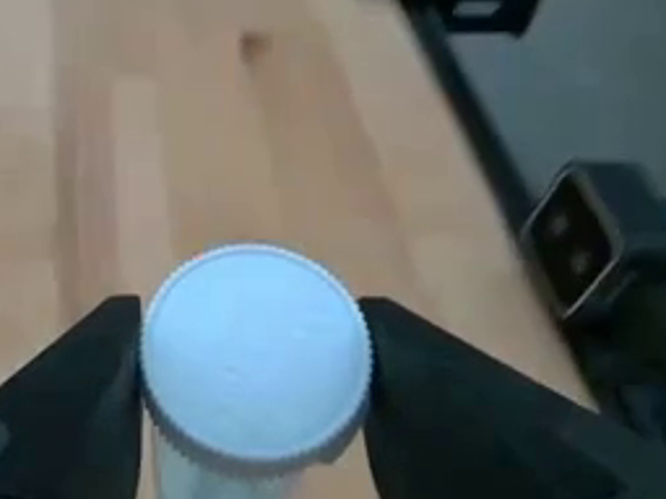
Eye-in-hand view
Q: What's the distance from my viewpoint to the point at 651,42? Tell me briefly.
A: From the lens, the point at 651,42 is about 205.5 cm away.
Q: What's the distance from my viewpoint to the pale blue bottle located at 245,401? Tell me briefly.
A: From the lens, the pale blue bottle located at 245,401 is about 8.9 cm away.
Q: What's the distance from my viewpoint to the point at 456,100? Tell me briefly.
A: From the lens, the point at 456,100 is about 41.6 cm away.
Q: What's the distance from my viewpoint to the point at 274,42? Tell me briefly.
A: From the lens, the point at 274,42 is about 42.2 cm away.
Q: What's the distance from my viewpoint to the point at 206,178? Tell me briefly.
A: From the lens, the point at 206,178 is about 35.2 cm away.
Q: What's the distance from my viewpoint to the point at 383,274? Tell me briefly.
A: From the lens, the point at 383,274 is about 33.7 cm away.
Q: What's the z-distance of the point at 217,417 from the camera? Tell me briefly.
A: Seen from the camera, the point at 217,417 lies at a depth of 8.8 cm.
